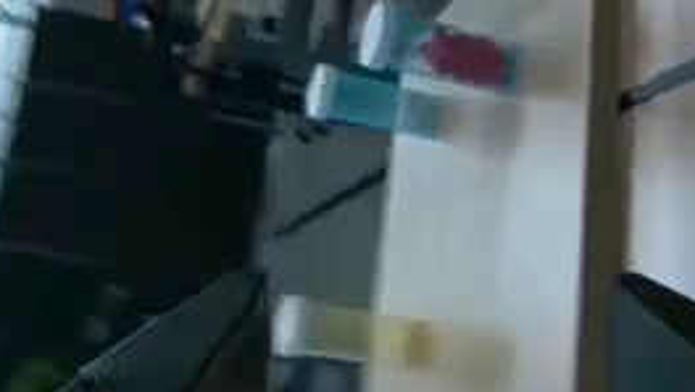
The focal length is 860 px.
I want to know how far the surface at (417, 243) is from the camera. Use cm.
Depth: 41.8 cm.
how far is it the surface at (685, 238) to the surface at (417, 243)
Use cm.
They're about 14.8 cm apart.
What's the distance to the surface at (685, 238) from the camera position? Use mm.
447 mm or so.
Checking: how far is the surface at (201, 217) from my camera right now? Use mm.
Roughly 3705 mm from the viewpoint.
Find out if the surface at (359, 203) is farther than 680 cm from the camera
no
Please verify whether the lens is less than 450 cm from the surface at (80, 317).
yes
